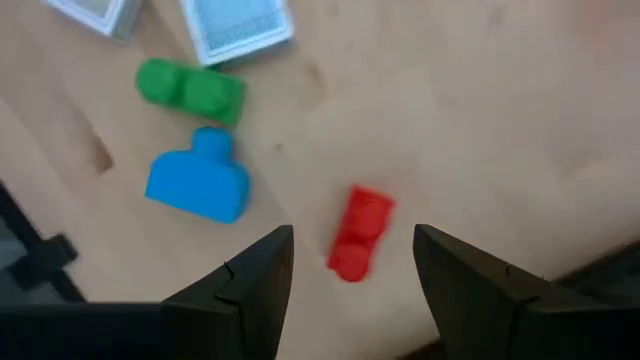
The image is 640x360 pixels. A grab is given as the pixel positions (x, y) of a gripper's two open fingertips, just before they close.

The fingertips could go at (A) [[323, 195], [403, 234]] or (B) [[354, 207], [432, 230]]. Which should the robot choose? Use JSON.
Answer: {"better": "A", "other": "finger_hits_object"}

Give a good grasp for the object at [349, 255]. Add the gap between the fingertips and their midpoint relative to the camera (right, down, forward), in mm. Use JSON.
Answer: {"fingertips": [[326, 217], [389, 241]], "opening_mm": 51, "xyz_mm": [27, 35, 241]}

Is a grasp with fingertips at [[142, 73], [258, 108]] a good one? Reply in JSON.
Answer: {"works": true}

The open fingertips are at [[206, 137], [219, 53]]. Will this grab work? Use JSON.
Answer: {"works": false, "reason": "blocked"}

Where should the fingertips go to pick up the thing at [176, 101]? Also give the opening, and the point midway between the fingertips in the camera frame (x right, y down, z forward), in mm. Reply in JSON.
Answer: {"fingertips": [[158, 119], [225, 55]], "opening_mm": 68, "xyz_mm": [-93, -67, 230]}

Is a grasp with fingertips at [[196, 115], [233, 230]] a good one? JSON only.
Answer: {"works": false, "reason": "blocked"}

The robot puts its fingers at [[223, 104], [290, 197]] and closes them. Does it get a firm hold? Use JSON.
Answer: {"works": false, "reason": "slips"}

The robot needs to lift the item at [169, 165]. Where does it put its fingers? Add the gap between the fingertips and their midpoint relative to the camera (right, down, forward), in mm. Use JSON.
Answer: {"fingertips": [[183, 130], [246, 224]], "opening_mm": 83, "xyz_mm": [-78, -3, 239]}

